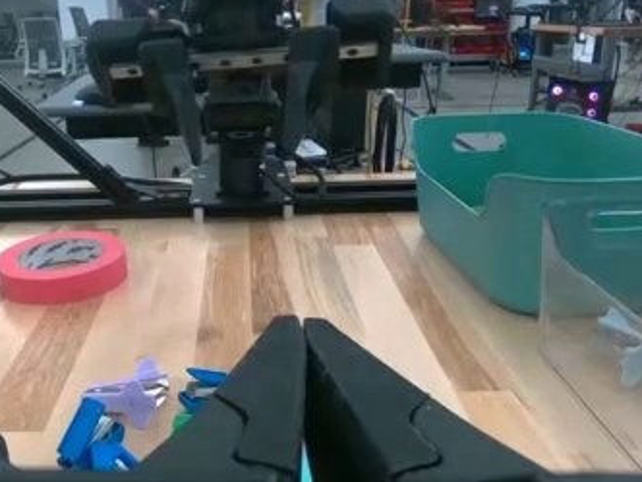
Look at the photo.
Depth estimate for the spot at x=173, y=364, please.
0.443 meters.
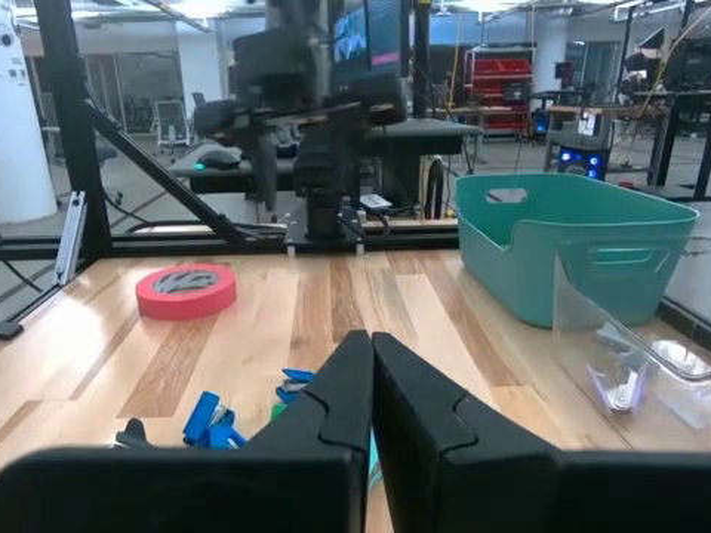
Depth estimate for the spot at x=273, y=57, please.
0.378 meters.
